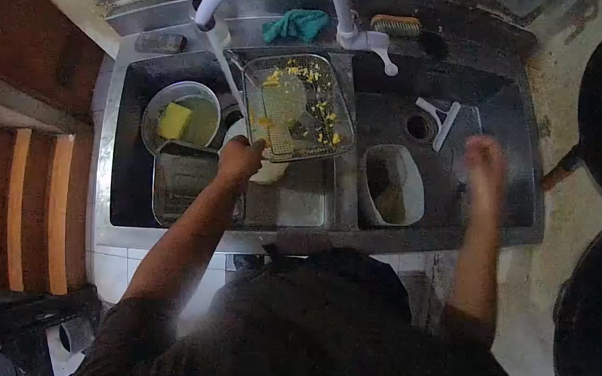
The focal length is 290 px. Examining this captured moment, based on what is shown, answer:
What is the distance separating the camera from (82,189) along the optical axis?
1.40 meters

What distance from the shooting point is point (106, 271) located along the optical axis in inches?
54.23

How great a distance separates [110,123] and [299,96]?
1.542 feet

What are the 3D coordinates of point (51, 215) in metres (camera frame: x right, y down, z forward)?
(-1.410, 0.140, 1.180)

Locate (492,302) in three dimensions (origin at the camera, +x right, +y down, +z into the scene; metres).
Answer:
(0.322, 0.185, 0.376)

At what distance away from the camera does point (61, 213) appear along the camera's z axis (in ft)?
3.93

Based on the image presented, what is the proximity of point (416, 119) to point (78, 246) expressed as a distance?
71.86 inches

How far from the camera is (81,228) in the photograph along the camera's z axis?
1351 mm

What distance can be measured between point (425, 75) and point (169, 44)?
707 millimetres

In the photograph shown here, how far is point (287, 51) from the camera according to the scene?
24.70 inches

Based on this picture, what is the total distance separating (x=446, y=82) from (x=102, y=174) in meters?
0.97

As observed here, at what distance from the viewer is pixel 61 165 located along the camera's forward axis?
1.21 metres

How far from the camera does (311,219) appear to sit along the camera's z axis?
2.603 ft

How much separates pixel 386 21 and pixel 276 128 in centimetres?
38.5

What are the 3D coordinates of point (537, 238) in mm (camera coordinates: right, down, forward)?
(669, 132, 603)

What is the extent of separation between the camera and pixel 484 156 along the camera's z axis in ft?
1.35

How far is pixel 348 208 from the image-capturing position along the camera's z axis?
61.4cm
